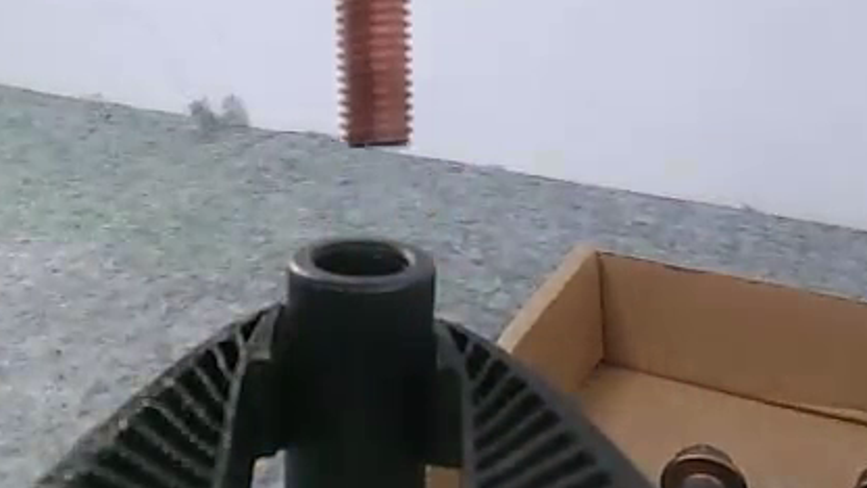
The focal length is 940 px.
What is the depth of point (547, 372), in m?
0.26
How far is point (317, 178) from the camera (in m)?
0.45
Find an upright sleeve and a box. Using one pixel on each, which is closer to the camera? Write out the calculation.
Upright sleeve: at (359, 424), depth: about 11.2 cm
Box: at (730, 320), depth: about 27.2 cm
Compare the depths: 11.2 < 27.2
Closer to the camera: upright sleeve
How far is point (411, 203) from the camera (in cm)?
42.3
